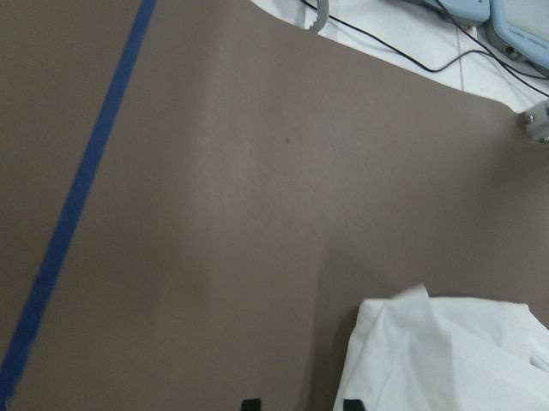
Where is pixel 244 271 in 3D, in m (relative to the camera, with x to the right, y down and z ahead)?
(-0.019, 0.039, 0.247)

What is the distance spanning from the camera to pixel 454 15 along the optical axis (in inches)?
23.23

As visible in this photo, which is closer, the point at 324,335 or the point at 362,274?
the point at 324,335

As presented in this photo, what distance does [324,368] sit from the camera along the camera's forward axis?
0.244 meters

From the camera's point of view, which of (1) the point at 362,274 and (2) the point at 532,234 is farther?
(2) the point at 532,234

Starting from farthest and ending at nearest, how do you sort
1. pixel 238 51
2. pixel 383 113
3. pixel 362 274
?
pixel 383 113 > pixel 238 51 > pixel 362 274

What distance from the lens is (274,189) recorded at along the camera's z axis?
10.83 inches

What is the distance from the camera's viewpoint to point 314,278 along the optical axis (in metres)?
0.262

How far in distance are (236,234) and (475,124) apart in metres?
0.267

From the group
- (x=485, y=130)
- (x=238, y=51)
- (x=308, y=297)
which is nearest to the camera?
(x=308, y=297)

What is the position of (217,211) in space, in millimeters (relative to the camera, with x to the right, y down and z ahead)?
(-37, 2, 254)

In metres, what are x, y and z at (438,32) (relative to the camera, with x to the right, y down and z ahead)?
(0.243, -0.260, 0.590)

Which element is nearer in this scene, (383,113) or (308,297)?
(308,297)

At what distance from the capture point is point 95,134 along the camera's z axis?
0.243 metres

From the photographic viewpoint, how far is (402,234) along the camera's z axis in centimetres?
30.2

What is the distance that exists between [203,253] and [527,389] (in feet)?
0.792

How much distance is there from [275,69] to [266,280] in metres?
0.166

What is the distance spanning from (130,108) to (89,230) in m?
0.085

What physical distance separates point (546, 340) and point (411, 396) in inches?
5.32

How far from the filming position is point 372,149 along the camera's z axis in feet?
1.053

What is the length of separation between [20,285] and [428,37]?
590 millimetres

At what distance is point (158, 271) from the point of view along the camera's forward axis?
0.228 metres

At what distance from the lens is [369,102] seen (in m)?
0.338
